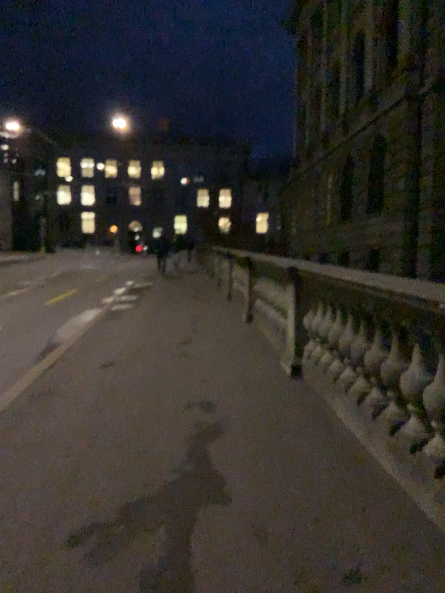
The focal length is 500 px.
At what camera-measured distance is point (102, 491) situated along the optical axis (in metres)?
2.63

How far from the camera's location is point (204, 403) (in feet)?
13.0

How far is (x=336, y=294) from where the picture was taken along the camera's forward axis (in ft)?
12.8

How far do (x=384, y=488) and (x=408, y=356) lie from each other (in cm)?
70

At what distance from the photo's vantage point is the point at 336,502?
244 centimetres

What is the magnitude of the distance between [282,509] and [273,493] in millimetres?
161

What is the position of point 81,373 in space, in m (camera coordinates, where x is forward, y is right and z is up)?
(4.92, -1.38, -0.82)

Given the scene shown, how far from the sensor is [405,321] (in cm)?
280

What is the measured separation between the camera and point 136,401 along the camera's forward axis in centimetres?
408

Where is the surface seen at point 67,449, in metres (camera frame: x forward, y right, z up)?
(3.18, -0.98, -1.01)

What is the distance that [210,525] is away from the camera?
2287 mm

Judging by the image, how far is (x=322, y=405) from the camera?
385cm

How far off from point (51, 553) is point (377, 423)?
1939mm

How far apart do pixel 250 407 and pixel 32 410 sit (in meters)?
1.71

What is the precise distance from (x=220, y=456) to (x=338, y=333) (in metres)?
1.44

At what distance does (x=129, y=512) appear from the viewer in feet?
7.94

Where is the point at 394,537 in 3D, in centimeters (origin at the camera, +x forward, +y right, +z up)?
(214, 74, -106)
